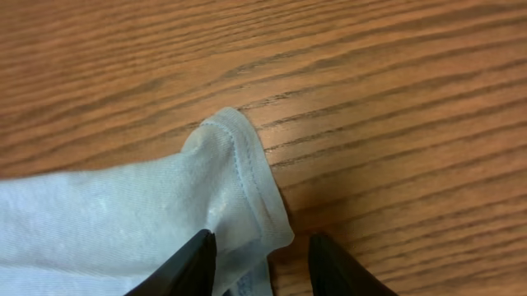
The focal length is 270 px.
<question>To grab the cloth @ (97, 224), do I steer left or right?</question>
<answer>Left</answer>
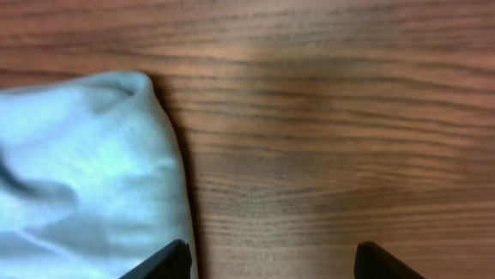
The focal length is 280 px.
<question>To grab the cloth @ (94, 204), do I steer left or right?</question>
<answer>Left</answer>
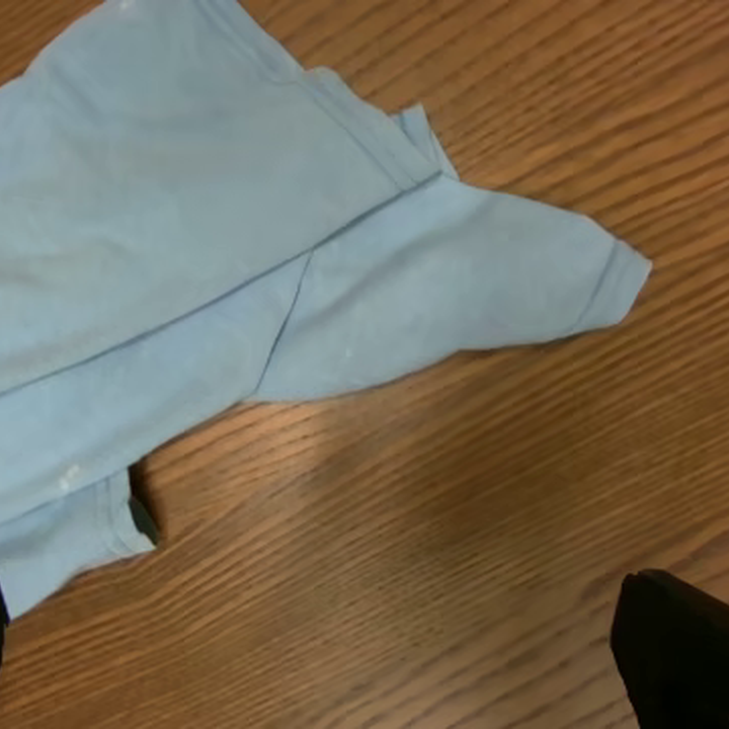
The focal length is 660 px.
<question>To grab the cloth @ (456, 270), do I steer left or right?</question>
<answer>Right</answer>
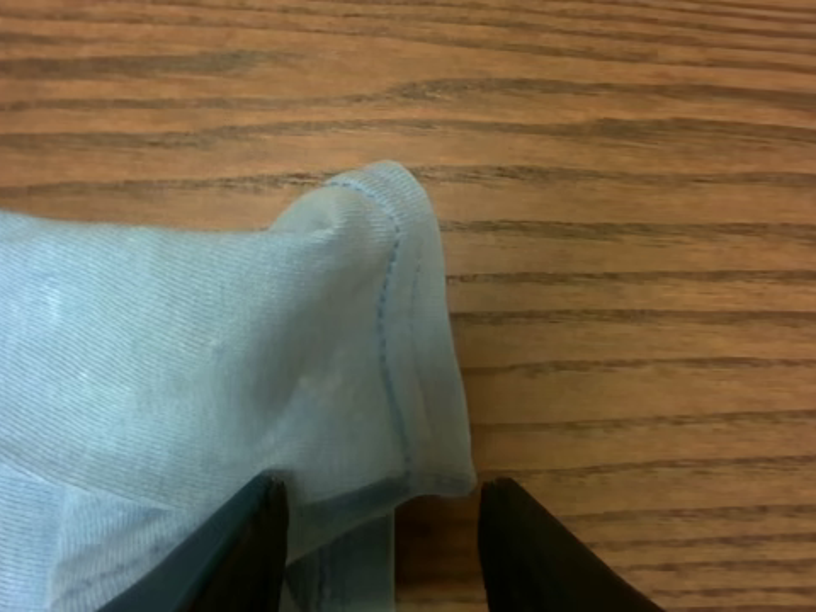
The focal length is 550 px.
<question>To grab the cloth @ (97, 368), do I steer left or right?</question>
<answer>Left</answer>
